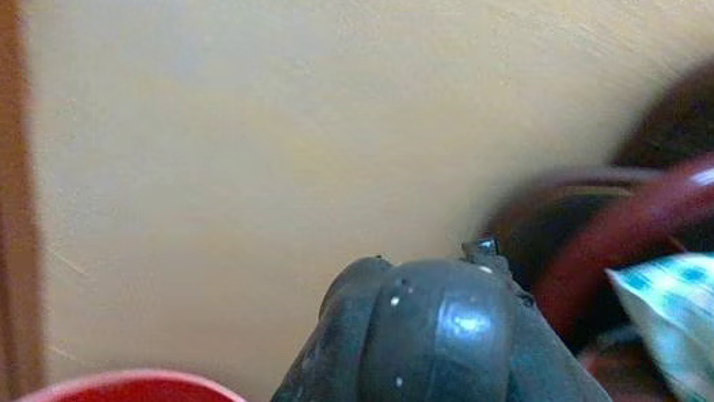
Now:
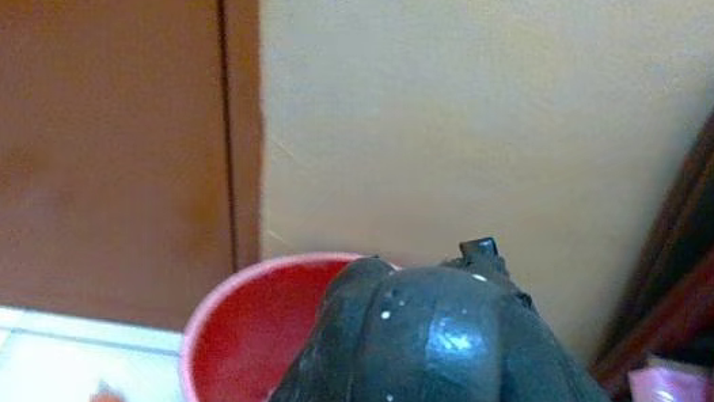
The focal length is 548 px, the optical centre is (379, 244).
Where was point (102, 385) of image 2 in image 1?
out of view
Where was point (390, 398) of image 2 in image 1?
on the gripper
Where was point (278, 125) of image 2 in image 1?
[58, 237]
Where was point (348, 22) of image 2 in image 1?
[129, 136]
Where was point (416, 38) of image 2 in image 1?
[203, 154]
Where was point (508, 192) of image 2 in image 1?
[311, 295]
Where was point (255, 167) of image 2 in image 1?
[32, 281]
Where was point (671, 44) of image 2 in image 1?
[440, 163]
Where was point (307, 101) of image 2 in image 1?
[89, 212]
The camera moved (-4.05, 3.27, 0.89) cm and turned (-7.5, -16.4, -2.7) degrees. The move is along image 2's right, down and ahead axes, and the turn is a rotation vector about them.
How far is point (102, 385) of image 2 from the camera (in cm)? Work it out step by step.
Same point in image 1: out of view, so can't triangulate
Estimated depth: about 81.6 cm
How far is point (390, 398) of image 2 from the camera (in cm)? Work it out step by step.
Same point in image 1: it moves with the camera, so can't triangulate
Estimated depth: about 5.6 cm
